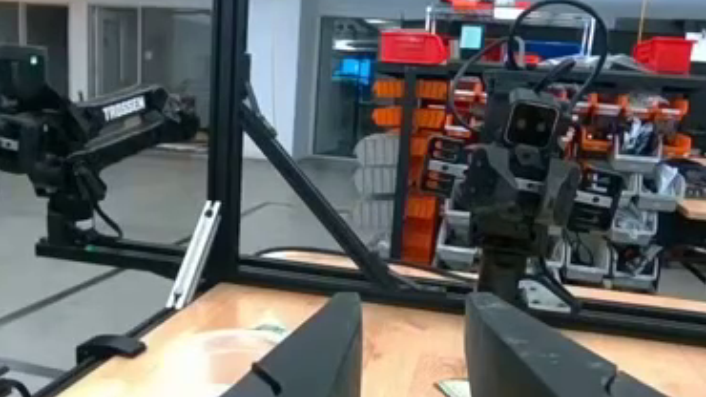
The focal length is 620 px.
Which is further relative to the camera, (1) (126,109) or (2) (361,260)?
(1) (126,109)

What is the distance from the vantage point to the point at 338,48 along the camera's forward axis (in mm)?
5237

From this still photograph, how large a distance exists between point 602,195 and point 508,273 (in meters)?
0.190

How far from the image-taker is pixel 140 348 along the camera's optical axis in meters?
0.594

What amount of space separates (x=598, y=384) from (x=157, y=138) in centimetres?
86.4

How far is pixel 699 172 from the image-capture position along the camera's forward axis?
2.476 meters

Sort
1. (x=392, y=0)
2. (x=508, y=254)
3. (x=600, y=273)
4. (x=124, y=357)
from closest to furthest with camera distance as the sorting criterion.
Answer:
(x=124, y=357) → (x=508, y=254) → (x=600, y=273) → (x=392, y=0)

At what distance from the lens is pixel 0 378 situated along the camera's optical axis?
0.461m

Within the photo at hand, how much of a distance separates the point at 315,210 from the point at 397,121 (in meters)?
2.258

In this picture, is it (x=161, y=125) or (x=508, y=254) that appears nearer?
(x=508, y=254)

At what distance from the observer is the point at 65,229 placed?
84.8 cm

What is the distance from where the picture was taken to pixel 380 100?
119.30 inches

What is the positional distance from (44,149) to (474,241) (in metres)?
0.544

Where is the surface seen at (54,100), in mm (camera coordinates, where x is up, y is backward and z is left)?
(122, -769, 373)

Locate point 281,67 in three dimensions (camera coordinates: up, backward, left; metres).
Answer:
(1.110, -5.282, 0.609)

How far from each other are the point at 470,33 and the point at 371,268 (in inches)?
104.15

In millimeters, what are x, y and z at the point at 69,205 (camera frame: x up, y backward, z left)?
(-9, -829, 382)

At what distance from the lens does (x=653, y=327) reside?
2.392 feet

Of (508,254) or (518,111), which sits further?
(508,254)

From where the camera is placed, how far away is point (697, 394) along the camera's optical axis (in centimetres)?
58.8

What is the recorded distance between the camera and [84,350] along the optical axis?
58.1cm

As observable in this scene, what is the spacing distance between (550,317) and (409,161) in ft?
7.203

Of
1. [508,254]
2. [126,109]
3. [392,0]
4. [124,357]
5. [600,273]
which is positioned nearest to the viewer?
[124,357]
